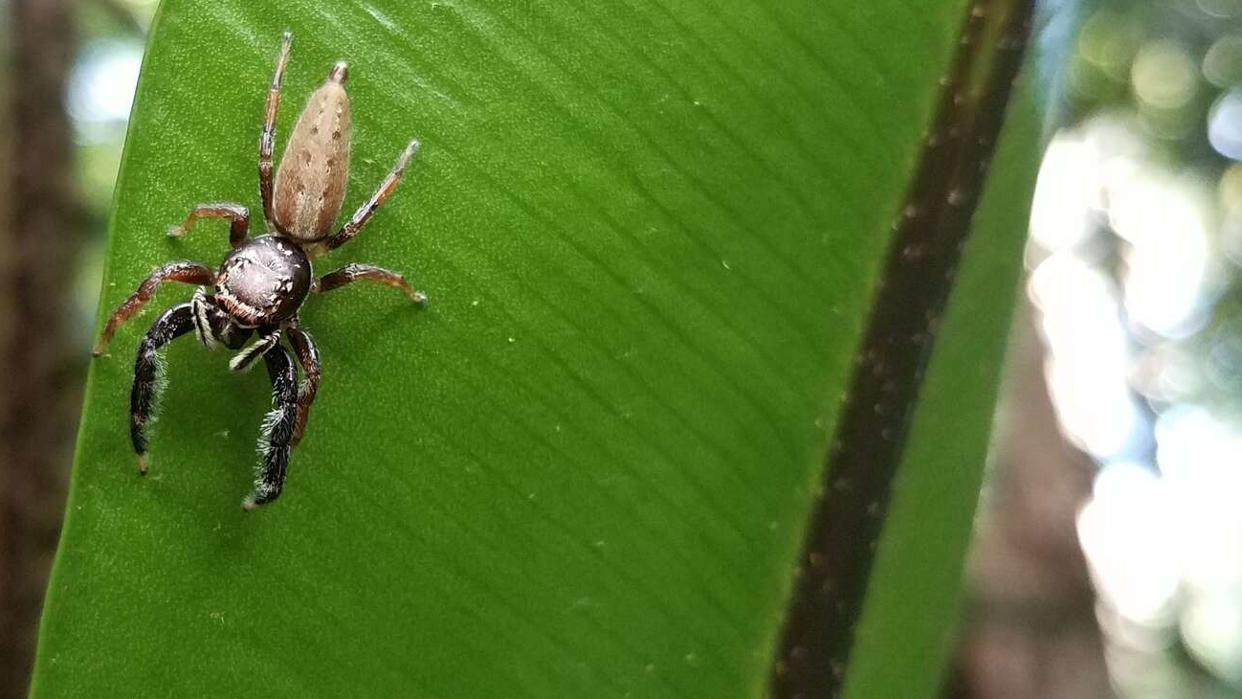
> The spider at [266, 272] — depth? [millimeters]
approx. 71 mm
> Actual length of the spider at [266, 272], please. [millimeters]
approx. 16 mm
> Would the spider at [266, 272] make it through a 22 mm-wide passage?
yes
